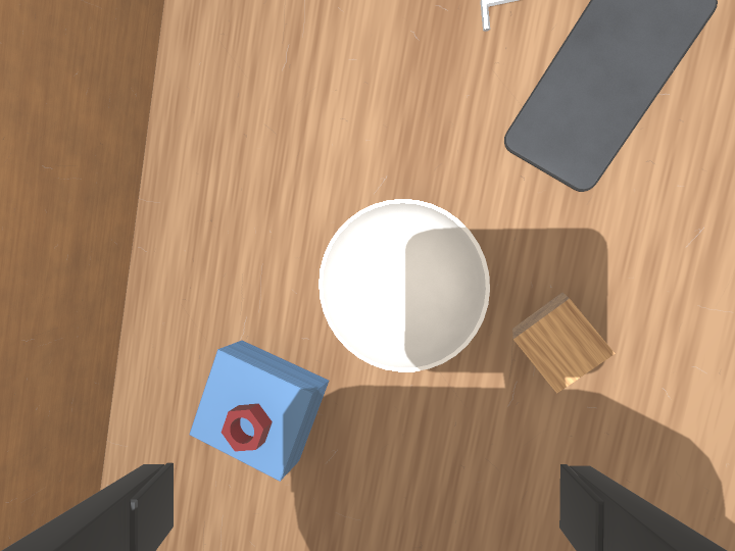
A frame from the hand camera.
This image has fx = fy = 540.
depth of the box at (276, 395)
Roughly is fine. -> 0.43 m, roughly.
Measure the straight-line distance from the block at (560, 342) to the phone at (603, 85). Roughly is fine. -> My estimate is 0.19 m.
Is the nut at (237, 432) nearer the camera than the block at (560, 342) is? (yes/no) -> No
